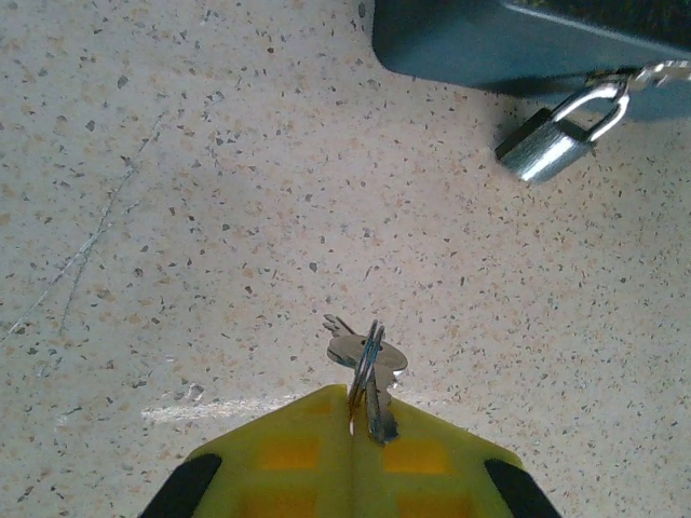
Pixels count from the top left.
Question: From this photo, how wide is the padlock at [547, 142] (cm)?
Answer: 2.4 cm

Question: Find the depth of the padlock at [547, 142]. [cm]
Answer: 17.7 cm

